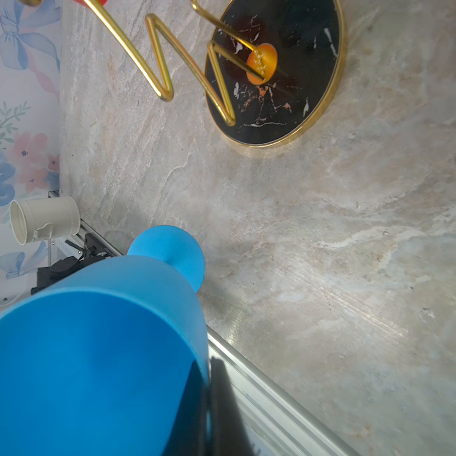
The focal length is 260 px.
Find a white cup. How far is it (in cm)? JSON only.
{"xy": [44, 223], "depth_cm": 55.1}
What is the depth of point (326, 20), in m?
0.23
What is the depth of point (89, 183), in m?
0.56
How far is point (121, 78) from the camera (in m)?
0.44
